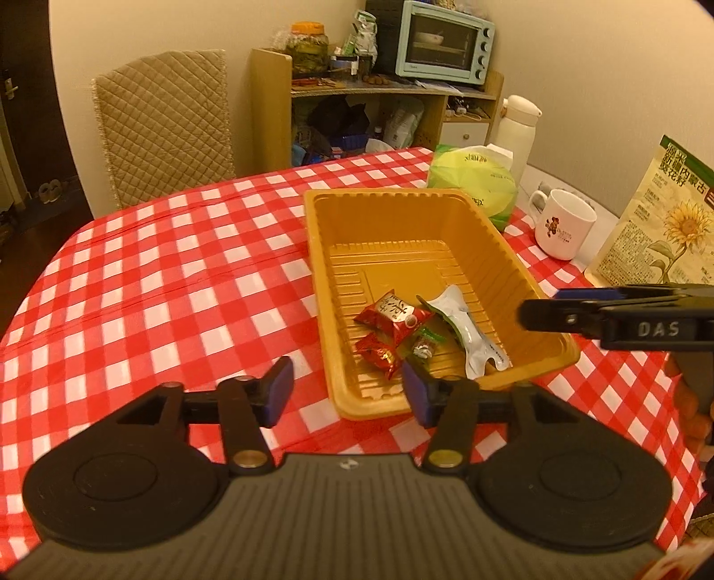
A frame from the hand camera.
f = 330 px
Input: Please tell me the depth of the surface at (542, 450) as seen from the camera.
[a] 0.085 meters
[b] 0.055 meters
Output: [b]
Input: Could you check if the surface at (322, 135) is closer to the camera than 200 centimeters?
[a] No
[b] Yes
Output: [b]
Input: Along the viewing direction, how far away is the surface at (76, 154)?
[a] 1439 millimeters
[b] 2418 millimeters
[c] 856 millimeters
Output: [c]
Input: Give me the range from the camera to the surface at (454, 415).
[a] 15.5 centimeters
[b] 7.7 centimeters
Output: [b]
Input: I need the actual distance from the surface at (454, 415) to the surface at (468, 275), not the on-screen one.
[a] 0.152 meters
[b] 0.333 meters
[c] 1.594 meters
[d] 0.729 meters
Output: [b]
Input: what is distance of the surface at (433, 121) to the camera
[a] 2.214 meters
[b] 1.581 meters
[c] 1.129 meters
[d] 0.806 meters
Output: [c]
